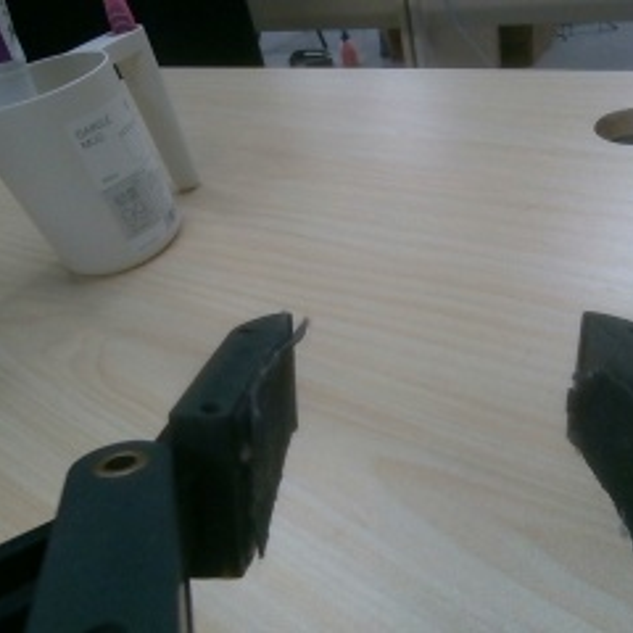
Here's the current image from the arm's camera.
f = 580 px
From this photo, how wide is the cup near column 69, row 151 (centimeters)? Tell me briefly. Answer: Looks like 7.3 cm.
